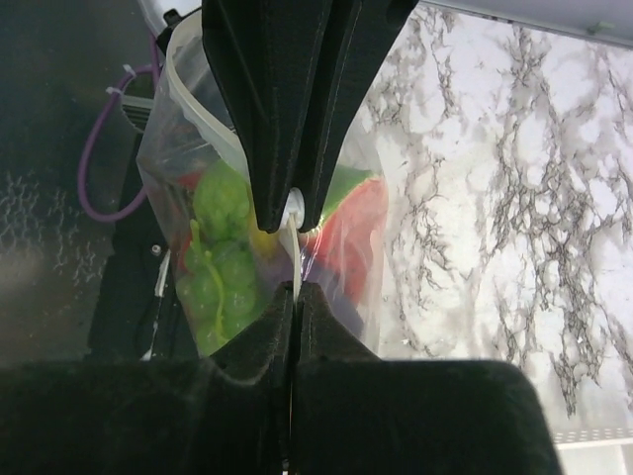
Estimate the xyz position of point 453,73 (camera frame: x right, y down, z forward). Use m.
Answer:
(0.189, -0.235, 0.542)

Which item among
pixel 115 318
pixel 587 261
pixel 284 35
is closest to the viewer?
pixel 284 35

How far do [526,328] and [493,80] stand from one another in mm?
345

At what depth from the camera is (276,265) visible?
169 mm

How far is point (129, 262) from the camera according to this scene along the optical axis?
1.349ft

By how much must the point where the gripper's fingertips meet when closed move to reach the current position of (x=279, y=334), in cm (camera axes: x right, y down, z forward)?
(-0.4, 0.3, -5.8)

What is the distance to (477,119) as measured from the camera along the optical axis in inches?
20.79

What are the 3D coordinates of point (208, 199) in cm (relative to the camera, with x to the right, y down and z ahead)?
(-6.0, -2.2, 21.0)

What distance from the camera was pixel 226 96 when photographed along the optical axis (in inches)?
5.47

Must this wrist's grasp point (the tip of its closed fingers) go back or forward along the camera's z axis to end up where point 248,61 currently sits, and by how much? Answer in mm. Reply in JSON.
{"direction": "back", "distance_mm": 36}

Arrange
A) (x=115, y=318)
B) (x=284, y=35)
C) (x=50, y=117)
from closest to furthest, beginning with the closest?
(x=284, y=35), (x=115, y=318), (x=50, y=117)

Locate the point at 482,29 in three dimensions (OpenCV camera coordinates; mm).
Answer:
(242, -315, 572)

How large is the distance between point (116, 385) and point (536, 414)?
3.4 cm

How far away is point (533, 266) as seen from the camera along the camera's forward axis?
1.586 feet

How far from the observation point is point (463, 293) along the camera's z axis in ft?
1.509

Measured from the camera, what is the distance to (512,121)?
0.536 meters

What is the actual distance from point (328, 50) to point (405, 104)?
0.439 m

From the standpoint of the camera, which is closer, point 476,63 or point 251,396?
point 251,396

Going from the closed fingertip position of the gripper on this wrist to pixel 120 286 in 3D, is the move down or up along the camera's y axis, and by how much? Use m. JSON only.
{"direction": "down", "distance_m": 0.029}

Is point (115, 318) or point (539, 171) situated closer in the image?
point (115, 318)

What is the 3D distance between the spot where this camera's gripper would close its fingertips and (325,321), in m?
0.049

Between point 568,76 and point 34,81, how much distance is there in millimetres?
718

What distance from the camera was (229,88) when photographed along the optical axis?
137 mm

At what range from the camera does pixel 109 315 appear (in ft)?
1.297

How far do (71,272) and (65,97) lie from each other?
0.684 ft

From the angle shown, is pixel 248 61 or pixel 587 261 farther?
pixel 587 261
